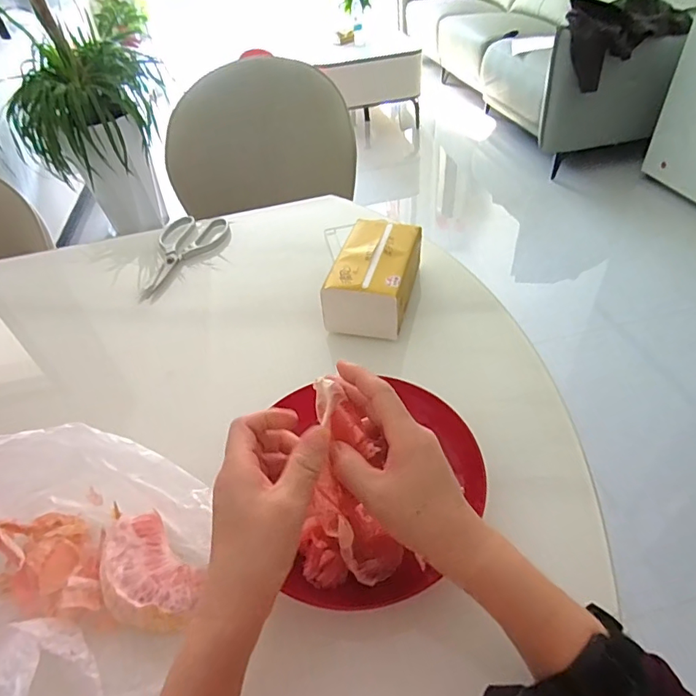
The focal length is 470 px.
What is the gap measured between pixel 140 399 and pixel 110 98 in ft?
4.364

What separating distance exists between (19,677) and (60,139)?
5.804ft

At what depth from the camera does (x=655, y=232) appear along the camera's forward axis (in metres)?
1.768

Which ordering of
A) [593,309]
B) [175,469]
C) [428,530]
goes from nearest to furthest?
[428,530], [175,469], [593,309]

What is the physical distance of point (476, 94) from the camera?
7.947 ft

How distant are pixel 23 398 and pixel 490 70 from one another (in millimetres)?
2555

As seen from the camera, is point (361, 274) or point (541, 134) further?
point (541, 134)

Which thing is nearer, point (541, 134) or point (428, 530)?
point (428, 530)

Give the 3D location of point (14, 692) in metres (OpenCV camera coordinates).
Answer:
(-0.198, 0.205, 0.280)

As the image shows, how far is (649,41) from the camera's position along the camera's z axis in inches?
60.27

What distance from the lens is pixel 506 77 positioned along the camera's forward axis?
2.087 meters

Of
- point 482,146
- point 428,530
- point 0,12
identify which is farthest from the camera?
point 482,146

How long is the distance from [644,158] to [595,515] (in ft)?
6.254

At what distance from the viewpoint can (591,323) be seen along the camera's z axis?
2.184m

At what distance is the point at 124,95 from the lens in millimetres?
1674

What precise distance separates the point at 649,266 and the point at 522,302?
678 mm

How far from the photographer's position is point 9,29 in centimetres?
168.3

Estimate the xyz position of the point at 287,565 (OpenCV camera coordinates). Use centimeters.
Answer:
(-3.5, 12.7, 27.4)

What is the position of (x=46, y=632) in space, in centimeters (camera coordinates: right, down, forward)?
(-20.4, 19.2, 31.8)

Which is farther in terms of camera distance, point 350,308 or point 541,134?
point 541,134

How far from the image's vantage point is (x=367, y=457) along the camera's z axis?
12.59 inches

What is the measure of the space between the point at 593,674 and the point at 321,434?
0.654 ft

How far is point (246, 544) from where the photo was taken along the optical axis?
0.862ft
